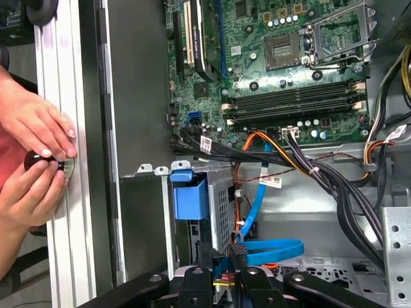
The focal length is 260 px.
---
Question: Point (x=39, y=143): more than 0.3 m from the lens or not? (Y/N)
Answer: Y

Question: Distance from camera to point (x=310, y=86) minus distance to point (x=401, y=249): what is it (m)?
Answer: Relative to the camera, point (x=310, y=86) is deeper than point (x=401, y=249) by 0.146 m.

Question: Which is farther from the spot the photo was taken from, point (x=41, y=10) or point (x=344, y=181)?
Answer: Of point (x=41, y=10) and point (x=344, y=181), the more distant from the viewpoint is point (x=41, y=10).

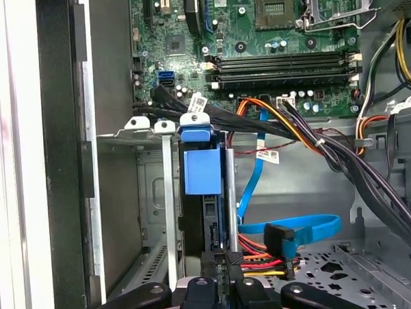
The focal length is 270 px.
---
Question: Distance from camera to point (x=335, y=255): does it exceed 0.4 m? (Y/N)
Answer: N

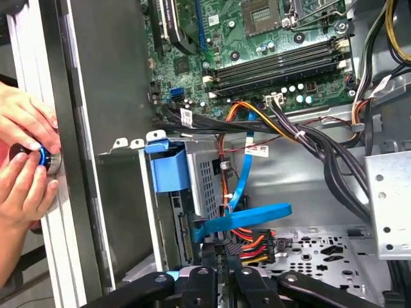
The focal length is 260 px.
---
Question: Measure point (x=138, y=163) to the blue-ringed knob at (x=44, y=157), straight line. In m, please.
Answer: The actual distance between point (x=138, y=163) and the blue-ringed knob at (x=44, y=157) is close to 0.220 m.

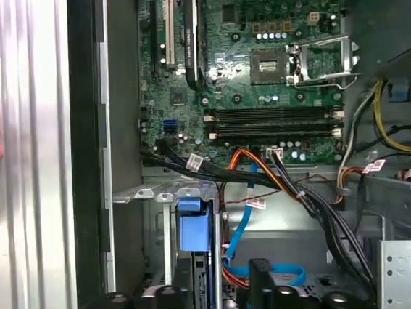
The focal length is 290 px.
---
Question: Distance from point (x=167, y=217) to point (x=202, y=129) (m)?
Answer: Measured in 3D, the distance from point (x=202, y=129) to point (x=167, y=217) is 0.159 m.

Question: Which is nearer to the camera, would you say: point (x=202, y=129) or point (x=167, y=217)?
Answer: Weighing point (x=202, y=129) against point (x=167, y=217) for camera distance, the nearer is point (x=167, y=217).

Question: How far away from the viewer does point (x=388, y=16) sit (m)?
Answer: From the lens, point (x=388, y=16) is about 0.261 m away.

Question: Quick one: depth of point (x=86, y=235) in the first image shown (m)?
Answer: The depth of point (x=86, y=235) in the first image shown is 0.453 m.

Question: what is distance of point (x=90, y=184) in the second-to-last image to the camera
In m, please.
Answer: The photo places point (x=90, y=184) in the second-to-last image at a depth of 0.209 m.

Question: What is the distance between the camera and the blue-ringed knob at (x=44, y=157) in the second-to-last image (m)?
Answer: The camera's distance to the blue-ringed knob at (x=44, y=157) in the second-to-last image comes out to 0.421 m.

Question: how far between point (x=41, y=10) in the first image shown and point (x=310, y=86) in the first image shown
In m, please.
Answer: In the real scene, point (x=41, y=10) in the first image shown and point (x=310, y=86) in the first image shown are separated by 0.500 m, point to point.

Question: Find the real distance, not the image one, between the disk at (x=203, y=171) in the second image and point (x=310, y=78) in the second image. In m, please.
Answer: The distance from the disk at (x=203, y=171) in the second image to point (x=310, y=78) in the second image is 0.180 m.

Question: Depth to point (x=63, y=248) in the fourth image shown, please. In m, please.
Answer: The camera depth at point (x=63, y=248) in the fourth image shown is 0.391 m.

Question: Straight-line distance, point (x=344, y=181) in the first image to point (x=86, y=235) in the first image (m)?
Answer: Going straight from point (x=344, y=181) in the first image to point (x=86, y=235) in the first image covers 0.420 m.

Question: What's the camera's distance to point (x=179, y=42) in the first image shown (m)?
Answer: The camera's distance to point (x=179, y=42) in the first image shown comes out to 0.356 m.

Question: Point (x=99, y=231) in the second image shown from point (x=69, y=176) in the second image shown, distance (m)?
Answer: The 3D distance between point (x=99, y=231) in the second image shown and point (x=69, y=176) in the second image shown comes to 0.035 m.

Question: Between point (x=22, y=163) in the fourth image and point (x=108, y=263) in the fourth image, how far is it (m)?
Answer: The distance of point (x=108, y=263) in the fourth image from point (x=22, y=163) in the fourth image is about 0.269 m.

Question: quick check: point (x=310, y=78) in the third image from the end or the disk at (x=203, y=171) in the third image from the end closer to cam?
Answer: Depth-wise, of point (x=310, y=78) in the third image from the end and the disk at (x=203, y=171) in the third image from the end, the nearer is the disk at (x=203, y=171) in the third image from the end.

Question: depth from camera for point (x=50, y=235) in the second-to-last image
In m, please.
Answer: Point (x=50, y=235) in the second-to-last image is at a depth of 0.475 m.

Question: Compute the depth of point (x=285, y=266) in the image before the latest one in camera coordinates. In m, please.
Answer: The estimated depth of point (x=285, y=266) in the image before the latest one from the camera is 0.242 m.

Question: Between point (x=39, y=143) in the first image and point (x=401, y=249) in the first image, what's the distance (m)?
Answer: The distance of point (x=39, y=143) in the first image from point (x=401, y=249) in the first image is about 0.468 m.

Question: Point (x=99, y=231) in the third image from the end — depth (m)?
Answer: Point (x=99, y=231) in the third image from the end is at a depth of 0.152 m.

